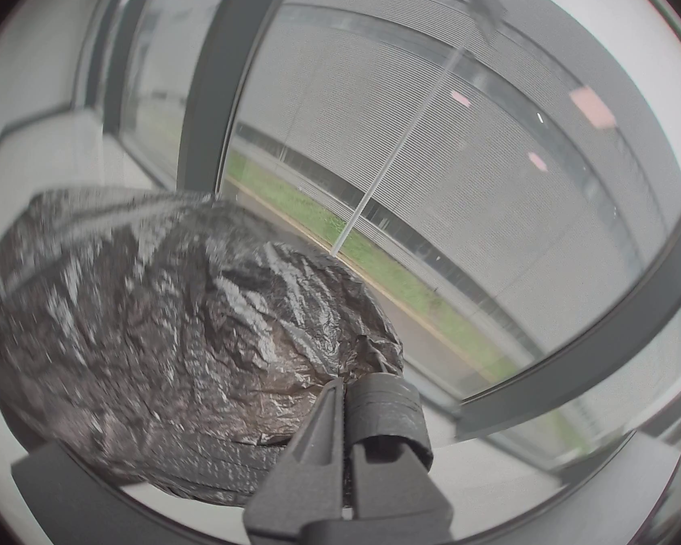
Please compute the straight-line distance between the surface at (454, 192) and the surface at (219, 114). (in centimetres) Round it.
~75 cm
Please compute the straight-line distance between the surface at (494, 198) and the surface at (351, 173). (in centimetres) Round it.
~37 cm
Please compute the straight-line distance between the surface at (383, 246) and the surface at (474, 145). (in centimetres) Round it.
~36 cm
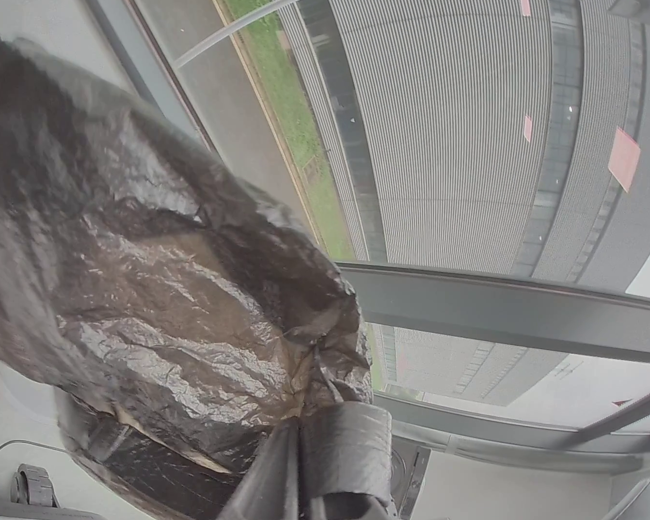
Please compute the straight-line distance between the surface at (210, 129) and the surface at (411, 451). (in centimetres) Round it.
~226 cm
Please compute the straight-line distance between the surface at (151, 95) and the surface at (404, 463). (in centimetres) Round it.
~240 cm
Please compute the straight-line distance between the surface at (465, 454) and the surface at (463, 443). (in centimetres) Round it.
~11 cm
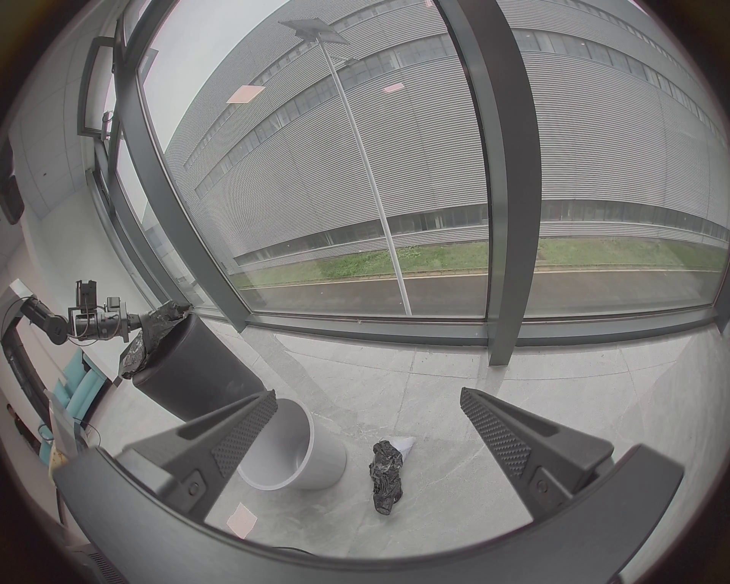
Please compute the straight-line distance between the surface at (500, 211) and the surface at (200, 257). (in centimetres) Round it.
~141 cm
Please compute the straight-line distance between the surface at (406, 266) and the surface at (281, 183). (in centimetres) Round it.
~50 cm
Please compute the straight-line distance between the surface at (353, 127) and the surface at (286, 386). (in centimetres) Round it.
~94 cm
